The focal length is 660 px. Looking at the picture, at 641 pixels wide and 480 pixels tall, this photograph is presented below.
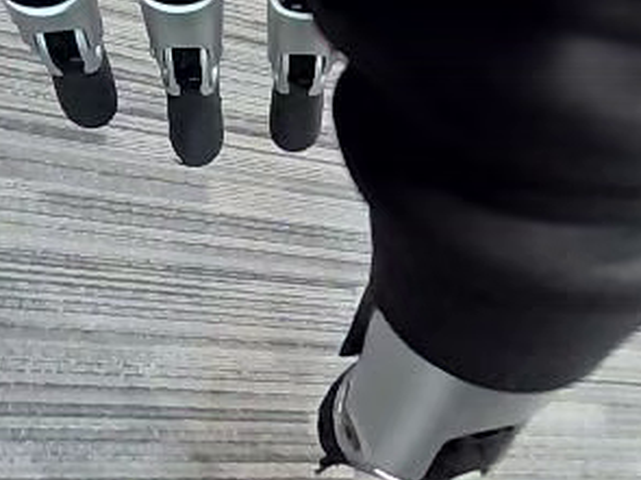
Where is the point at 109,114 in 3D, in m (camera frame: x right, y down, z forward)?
(-0.066, -0.039, 0.199)

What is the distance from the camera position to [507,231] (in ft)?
0.282

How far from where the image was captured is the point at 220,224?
62.6 centimetres

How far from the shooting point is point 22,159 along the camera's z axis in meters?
0.561

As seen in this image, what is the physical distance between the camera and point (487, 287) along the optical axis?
9.3 centimetres

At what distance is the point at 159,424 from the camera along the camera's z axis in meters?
0.574

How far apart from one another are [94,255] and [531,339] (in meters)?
0.525

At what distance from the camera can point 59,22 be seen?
0.147 metres

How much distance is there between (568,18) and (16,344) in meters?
0.555

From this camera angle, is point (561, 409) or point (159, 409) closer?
point (159, 409)

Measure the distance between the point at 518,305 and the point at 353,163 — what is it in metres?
0.031

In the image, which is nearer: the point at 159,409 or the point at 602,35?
the point at 602,35

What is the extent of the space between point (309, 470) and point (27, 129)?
0.406 metres

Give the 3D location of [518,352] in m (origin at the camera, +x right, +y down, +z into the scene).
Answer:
(0.031, 0.018, 0.108)

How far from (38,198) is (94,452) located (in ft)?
0.740

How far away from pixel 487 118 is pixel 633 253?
28mm

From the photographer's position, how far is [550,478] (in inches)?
29.08

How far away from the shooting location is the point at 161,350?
1.914ft

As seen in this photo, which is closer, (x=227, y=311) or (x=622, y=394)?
(x=227, y=311)

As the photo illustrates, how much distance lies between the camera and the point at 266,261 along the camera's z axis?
0.639 metres

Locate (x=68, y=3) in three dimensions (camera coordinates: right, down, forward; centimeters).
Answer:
(-5.5, -5.2, 14.0)

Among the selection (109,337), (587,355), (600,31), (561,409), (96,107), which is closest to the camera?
(600,31)

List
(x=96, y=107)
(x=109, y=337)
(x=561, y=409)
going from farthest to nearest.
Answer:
(x=561, y=409), (x=109, y=337), (x=96, y=107)
